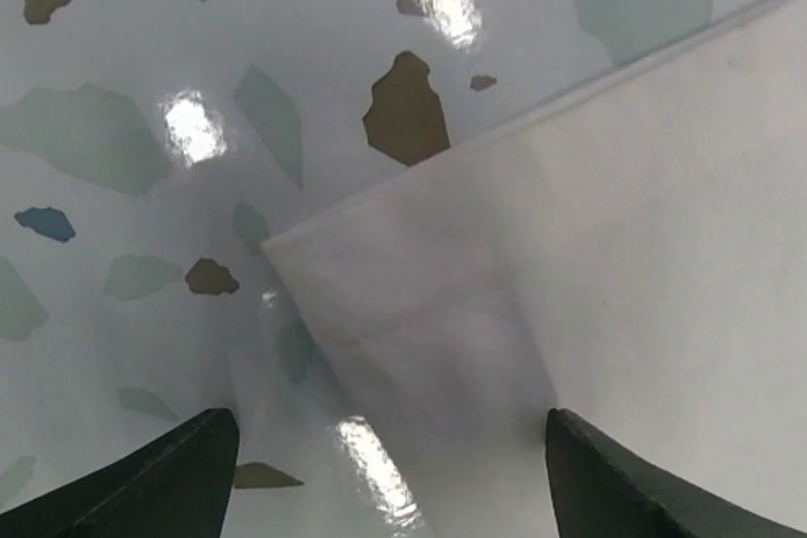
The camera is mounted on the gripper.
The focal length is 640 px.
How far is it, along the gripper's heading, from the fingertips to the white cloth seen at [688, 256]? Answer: 26 mm
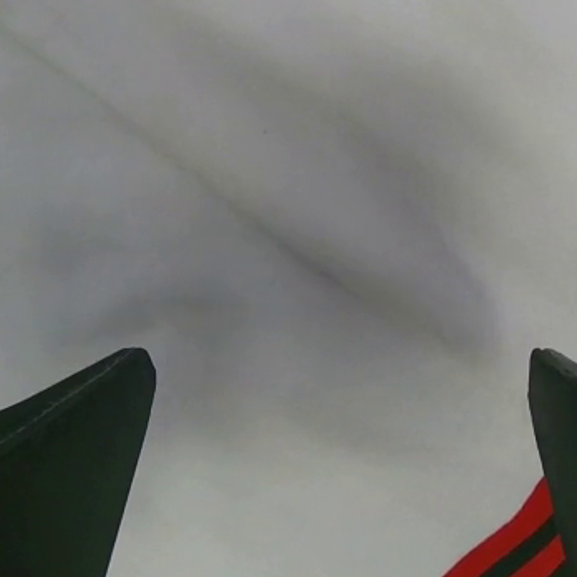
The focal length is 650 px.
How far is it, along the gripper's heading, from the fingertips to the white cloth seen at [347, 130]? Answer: 42 mm
